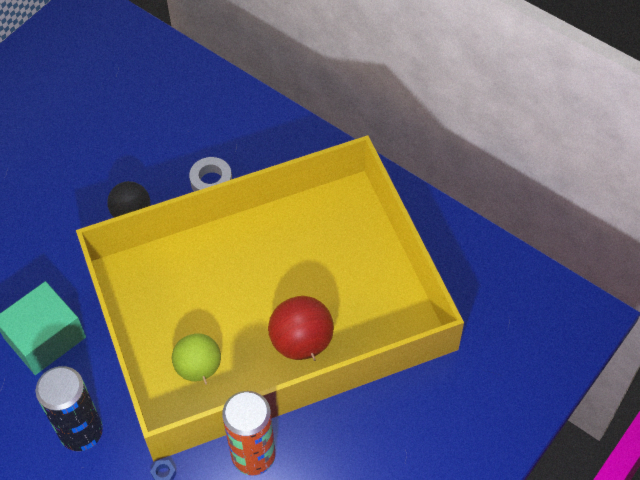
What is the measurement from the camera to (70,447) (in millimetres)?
1375

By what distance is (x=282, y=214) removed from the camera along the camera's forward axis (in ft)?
5.103

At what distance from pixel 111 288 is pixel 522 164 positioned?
64.0 cm

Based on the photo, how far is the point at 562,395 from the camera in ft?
4.649

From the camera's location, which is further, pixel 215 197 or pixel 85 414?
pixel 215 197

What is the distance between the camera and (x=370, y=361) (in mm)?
1377

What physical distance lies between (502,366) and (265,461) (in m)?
0.322

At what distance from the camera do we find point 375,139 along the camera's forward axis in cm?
194.6

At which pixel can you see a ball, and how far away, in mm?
(127, 198), 1510 mm

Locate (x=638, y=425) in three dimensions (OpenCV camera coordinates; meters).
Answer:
(0.270, 0.157, 0.980)

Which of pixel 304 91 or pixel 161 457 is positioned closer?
pixel 161 457

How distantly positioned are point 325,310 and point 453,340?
0.533ft

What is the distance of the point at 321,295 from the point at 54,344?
340 mm

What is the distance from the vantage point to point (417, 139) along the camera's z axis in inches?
73.30

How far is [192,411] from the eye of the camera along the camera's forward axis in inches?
55.47

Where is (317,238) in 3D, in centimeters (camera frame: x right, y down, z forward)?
(-0.3, -0.2, 153.5)

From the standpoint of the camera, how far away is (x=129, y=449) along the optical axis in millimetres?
1388

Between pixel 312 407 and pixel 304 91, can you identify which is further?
pixel 304 91
